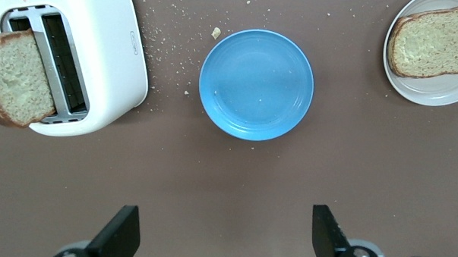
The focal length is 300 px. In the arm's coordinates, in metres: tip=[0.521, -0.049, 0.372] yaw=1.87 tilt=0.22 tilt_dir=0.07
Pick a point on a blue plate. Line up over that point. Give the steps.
Blue plate: at (257, 83)
Spot straight below the gripper: (249, 71)
Error right in the picture ≈ 0.013 m
Error up in the picture ≈ -0.022 m
Picture right, in the arm's axes = (cos(yaw), sin(yaw)) = (cos(1.87), sin(1.87)) = (-0.295, 0.956)
Picture up, in the arm's axes = (-sin(yaw), cos(yaw)) = (-0.956, -0.295)
Move = error right · picture right + error up · picture up = 0.013 · (-0.295, 0.956) + (-0.022) · (-0.956, -0.295) = (0.017, 0.019) m
Target = tip + move = (0.521, -0.049) + (0.017, 0.019) = (0.538, -0.030) m
Distance to move = √(0.017² + 0.019²) = 0.025 m
Lined up to begin with (within 0.02 m)? 0.025 ≥ 0.02, so no
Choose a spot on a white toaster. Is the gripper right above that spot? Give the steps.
White toaster: at (105, 36)
Spot straight below the gripper: (249, 71)
Error right in the picture ≈ -0.186 m
Error up in the picture ≈ 0.077 m
Picture right, in the arm's axes = (cos(yaw), sin(yaw)) = (cos(1.87), sin(1.87)) = (-0.295, 0.956)
Picture up, in the arm's axes = (-sin(yaw), cos(yaw)) = (-0.956, -0.295)
Move = error right · picture right + error up · picture up = -0.186 · (-0.295, 0.956) + 0.077 · (-0.956, -0.295) = (-0.019, -0.201) m
Target = tip + move = (0.521, -0.049) + (-0.019, -0.201) = (0.502, -0.250) m
Distance to move = √((-0.019)² + (-0.201)²) = 0.202 m
Lined up (within 0.02 m)? 0.202 ≥ 0.02, so no
